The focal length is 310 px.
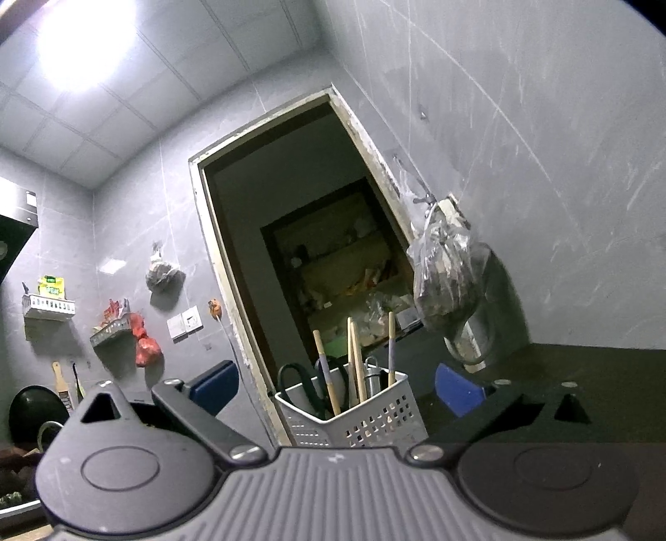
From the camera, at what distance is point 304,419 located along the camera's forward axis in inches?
10.56

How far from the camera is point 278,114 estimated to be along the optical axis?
1.23 meters

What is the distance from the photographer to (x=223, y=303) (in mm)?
1135

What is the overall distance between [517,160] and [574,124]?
0.18 meters

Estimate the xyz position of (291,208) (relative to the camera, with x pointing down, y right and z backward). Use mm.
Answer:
(-667, -374, -2423)

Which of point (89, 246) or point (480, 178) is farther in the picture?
point (89, 246)

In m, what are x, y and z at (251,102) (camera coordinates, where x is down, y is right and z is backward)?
(-0.913, -0.423, -1.260)

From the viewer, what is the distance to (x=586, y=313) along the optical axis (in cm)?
41.3

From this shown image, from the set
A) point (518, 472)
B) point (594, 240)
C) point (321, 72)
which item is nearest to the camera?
point (518, 472)

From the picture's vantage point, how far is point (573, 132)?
0.27m

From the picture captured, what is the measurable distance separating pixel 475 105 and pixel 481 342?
72.4cm

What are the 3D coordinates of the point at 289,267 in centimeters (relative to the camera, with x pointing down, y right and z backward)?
(-18.2, -38.3, -243.1)

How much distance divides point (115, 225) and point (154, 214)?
315 millimetres

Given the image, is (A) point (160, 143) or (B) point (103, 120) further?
(A) point (160, 143)

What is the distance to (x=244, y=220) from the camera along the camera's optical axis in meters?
2.45

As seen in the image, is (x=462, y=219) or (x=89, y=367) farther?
(x=89, y=367)

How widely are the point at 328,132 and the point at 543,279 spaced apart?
6.532 ft

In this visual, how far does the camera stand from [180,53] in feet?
3.21

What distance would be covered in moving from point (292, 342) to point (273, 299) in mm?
361

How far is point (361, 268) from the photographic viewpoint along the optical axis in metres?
2.34

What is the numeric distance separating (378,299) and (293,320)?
65.8 cm

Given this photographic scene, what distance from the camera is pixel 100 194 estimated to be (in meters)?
1.39

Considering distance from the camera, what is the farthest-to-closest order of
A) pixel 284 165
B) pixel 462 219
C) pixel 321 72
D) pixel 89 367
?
pixel 284 165 > pixel 321 72 > pixel 89 367 > pixel 462 219
